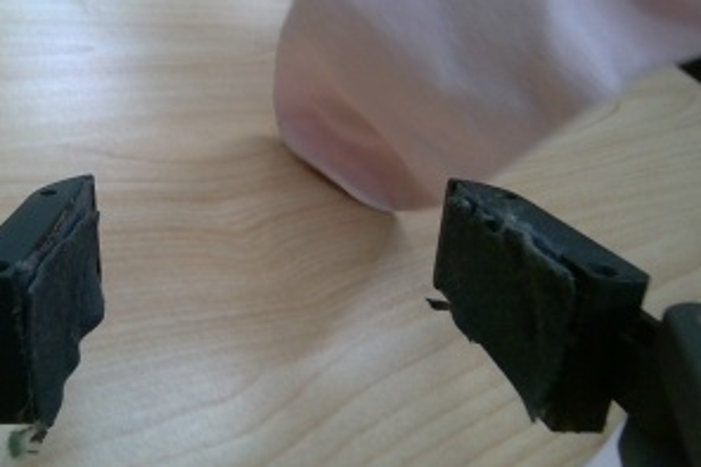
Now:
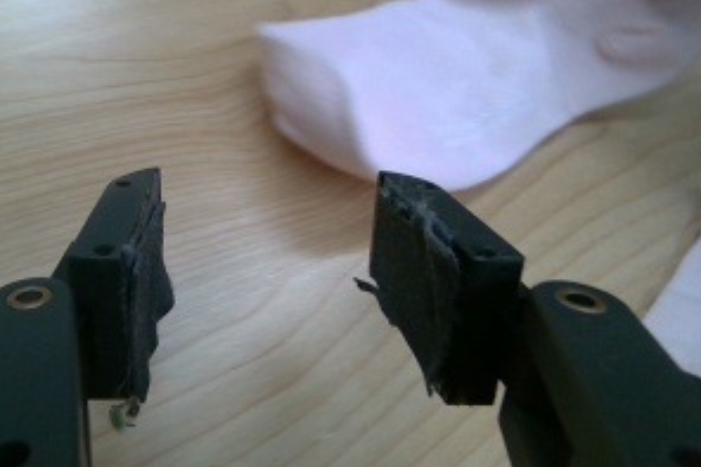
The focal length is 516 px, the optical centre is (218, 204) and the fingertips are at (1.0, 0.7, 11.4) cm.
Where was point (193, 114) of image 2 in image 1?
[197, 214]
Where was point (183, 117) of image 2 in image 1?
[189, 215]
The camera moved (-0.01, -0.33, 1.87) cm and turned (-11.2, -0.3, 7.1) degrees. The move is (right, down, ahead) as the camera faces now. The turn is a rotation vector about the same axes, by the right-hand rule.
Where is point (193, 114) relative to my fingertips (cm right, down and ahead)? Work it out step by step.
Same point in image 1: (197, 214)
Lens distortion: small
With the camera's turn undone = (197, 214) rotated by (11.2, 0.3, -7.1) degrees = (195, 115)
Shift in x = 195 - 193 = 2 px, too small to triangulate
Depth by eye ≈ 15.7 cm
Right of the camera = (x - centre x) × depth / focal length = (193 - 218) × 15.7 / 516 = -0.8 cm
Down from the camera = (y - centre y) × depth / focal length = (114 - 204) × 15.7 / 516 = -2.7 cm
From the fingertips = (right, down, depth) - fingertips = (-0.8, -2.7, 15.7) - (1.0, 0.7, 11.4) = (-1.8, -3.4, 4.3) cm
Is that point where the fingertips would close? no
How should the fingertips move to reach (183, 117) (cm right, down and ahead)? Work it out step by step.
Same point in image 1: (189, 215)
Lens distortion: small
With the camera's turn undone = (189, 215) rotated by (11.2, 0.3, -7.1) degrees = (187, 117)
Shift in x = 187 - 183 = 4 px, too small to triangulate
Depth by eye ≈ 15.6 cm
Right of the camera = (x - centre x) × depth / focal length = (183 - 218) × 15.6 / 516 = -1.1 cm
Down from the camera = (y - centre y) × depth / focal length = (117 - 204) × 15.6 / 516 = -2.6 cm
From the fingertips = (right, down, depth) - fingertips = (-1.1, -2.6, 15.6) - (1.0, 0.7, 11.4) = (-2.1, -3.3, 4.2) cm
Is that point where the fingertips would close? no
